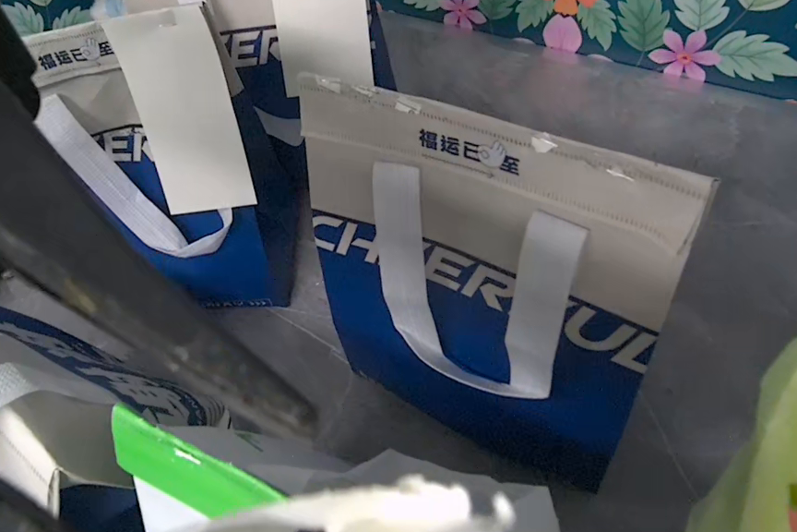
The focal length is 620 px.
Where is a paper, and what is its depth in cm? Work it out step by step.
Pixel: (161, 42)
Endpoints: (150, 12), (221, 207)
Apparent span = √((221 - 150)² + (207 - 12)²) = 208 px
True span ≈ 13.7 cm
Depth = focal length × true span / apparent span = 620 × 13.7 / 208 = 40.8 cm
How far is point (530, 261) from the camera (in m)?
0.299
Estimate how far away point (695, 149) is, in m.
0.569
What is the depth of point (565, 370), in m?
0.337
